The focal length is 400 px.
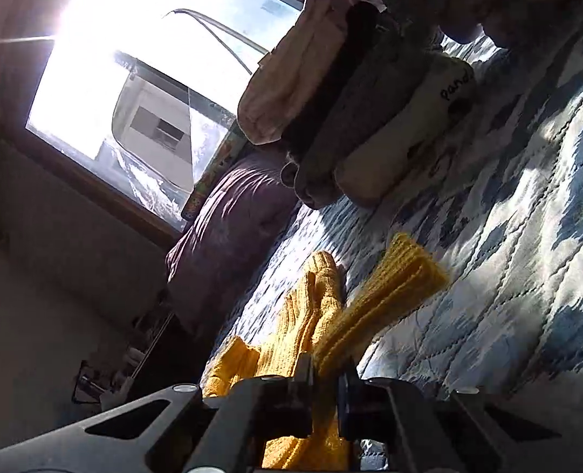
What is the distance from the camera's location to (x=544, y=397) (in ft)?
0.35

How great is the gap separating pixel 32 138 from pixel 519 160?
2.50m

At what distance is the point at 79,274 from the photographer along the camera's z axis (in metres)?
2.29

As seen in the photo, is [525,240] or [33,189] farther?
[33,189]

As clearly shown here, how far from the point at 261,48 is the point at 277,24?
15.0 cm

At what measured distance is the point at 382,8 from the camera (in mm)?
410

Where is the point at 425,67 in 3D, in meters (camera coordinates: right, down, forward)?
(0.137, -0.182, 0.382)

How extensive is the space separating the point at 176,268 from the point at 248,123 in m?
1.07

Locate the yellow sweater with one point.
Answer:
[367,301]

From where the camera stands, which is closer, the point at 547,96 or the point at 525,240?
the point at 525,240

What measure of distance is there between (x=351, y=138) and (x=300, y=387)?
1.249ft

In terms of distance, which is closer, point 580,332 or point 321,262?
point 580,332

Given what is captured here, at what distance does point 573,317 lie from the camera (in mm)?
115

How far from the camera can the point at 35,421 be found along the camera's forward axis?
61.71 inches

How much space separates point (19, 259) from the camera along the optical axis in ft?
7.51

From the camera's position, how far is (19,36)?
167.1 cm

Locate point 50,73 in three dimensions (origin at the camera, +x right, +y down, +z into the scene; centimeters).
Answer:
(-138.4, -94.9, 186.4)

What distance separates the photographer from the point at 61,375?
6.137 feet
